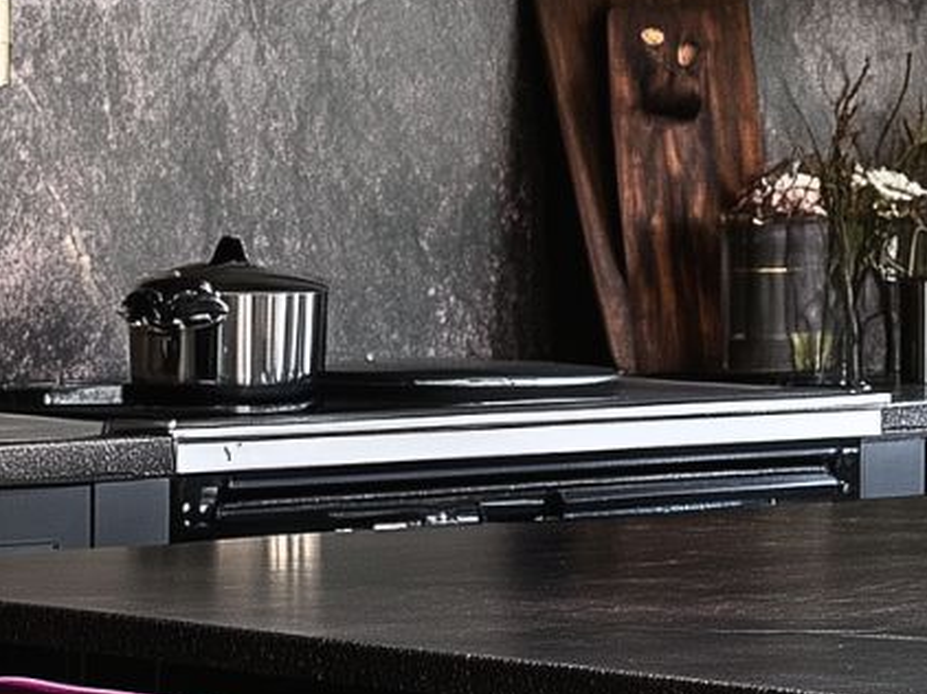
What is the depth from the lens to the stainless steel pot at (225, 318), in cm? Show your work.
Edges: (125, 318), (327, 318)
Physical size across the line of sight: about 21.3 cm
Apparent size = 327 - 125 = 202 px
Focal length: about 4430 px
Depth = focal length * physical size / apparent size = 4430 * 21.3 / 202 = 467.1 cm
